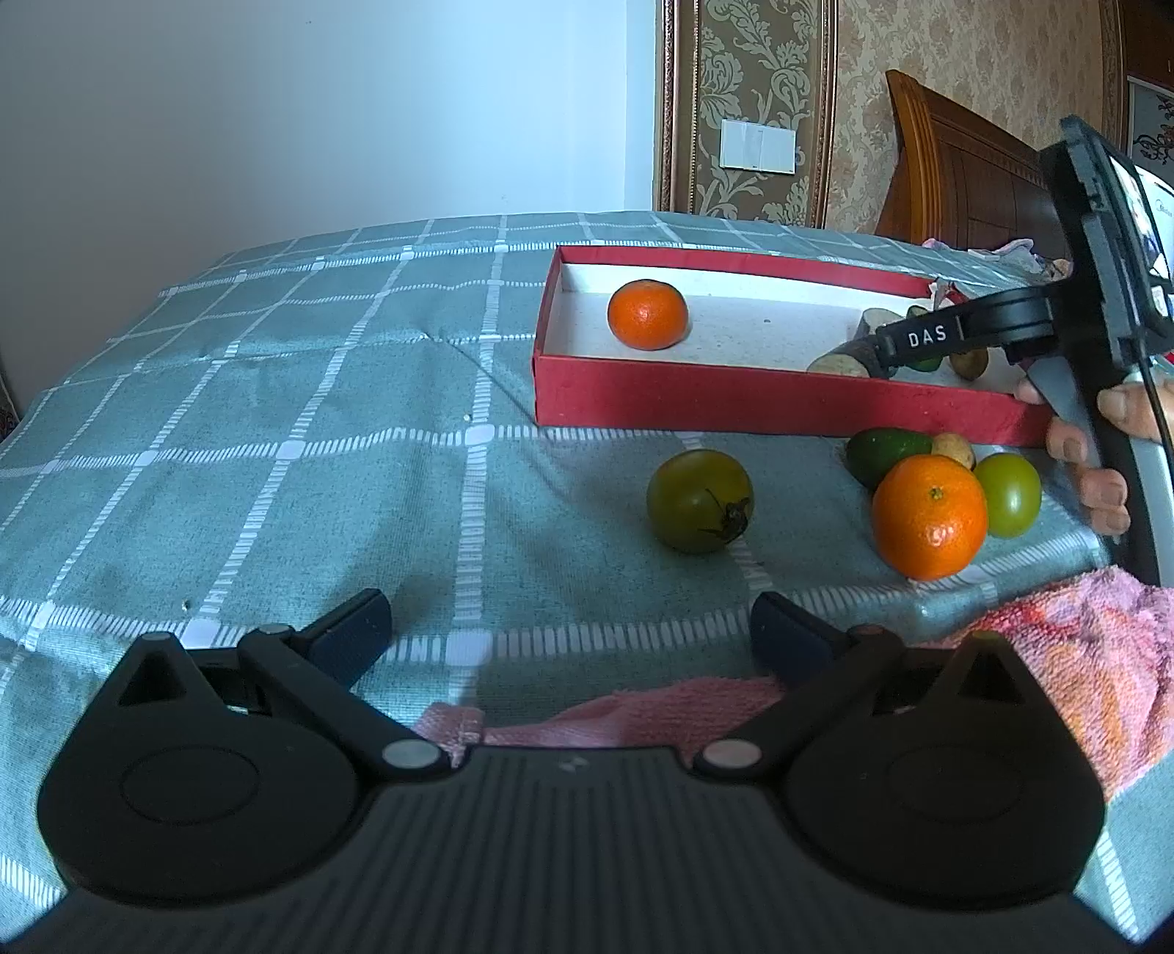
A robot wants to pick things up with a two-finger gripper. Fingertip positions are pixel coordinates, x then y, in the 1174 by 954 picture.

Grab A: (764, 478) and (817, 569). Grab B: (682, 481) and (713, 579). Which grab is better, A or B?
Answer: B

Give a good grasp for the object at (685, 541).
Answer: [[613, 513], [770, 556]]

